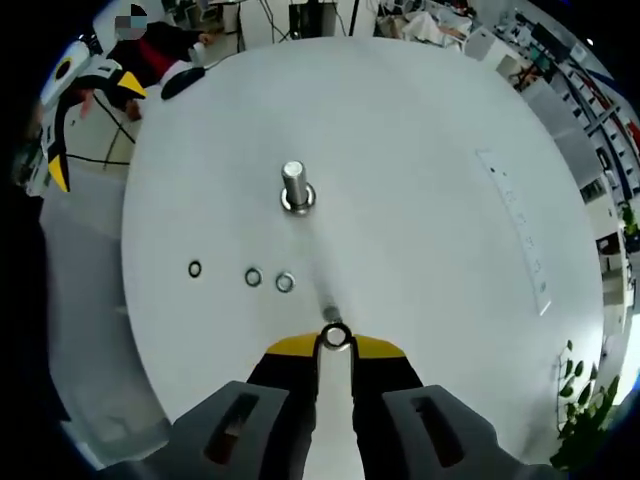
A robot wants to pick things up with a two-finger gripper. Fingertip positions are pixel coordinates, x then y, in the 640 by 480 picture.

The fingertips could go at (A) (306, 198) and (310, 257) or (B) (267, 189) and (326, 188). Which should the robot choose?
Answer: B

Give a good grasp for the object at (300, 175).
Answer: [[274, 190], [318, 182]]

